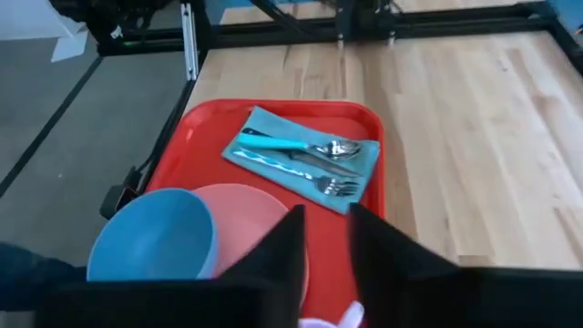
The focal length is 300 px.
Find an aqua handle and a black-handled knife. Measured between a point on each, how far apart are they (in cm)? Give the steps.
Aqua handle: at (258, 141), depth ≈ 47.2 cm
Black-handled knife: at (298, 155), depth ≈ 46.8 cm
Difference in the image plane ≈ 6.7 cm
Depth difference = 47.2 - 46.8 = 0.4 cm
Straight-line distance = √(difference in the image plane² + depth difference²) = √(6.7² + 0.4²) = 6.7 cm
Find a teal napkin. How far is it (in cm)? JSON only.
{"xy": [264, 121], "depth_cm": 51.8}
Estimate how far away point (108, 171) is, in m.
1.661
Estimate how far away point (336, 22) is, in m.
0.638
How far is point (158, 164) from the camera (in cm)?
48.1
